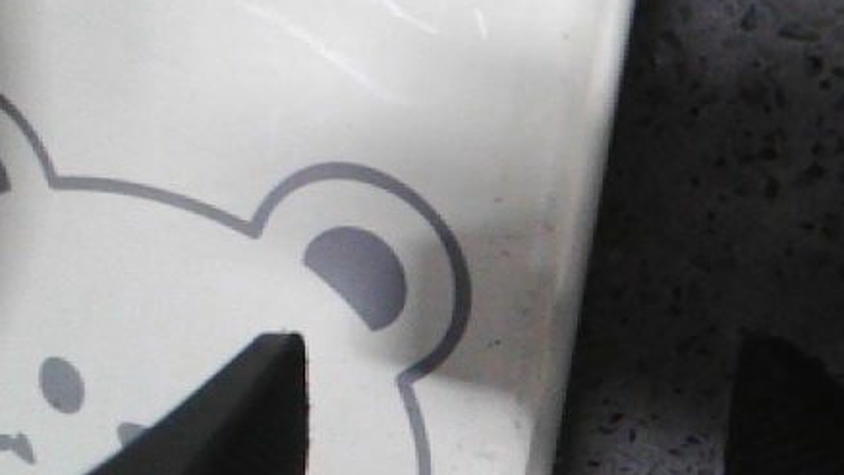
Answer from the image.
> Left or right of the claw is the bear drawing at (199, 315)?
left
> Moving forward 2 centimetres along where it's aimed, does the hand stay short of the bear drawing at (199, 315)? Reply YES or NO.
YES.
